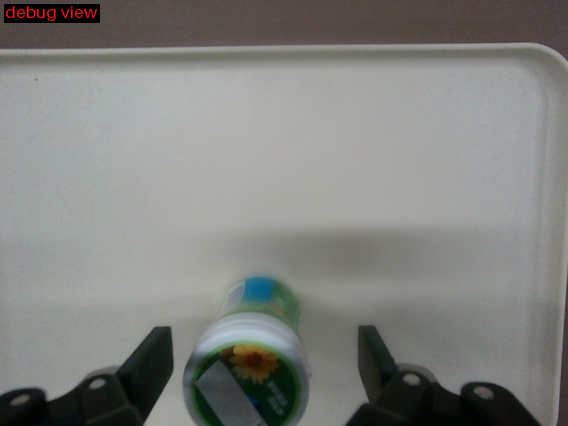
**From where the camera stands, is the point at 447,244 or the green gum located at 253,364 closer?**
It's the green gum located at 253,364.

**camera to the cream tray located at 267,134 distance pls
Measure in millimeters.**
Depth: 217mm.

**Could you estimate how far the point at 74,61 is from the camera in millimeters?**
Maybe 211mm.

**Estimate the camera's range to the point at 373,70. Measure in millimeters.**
The point at 373,70 sits about 213mm away.

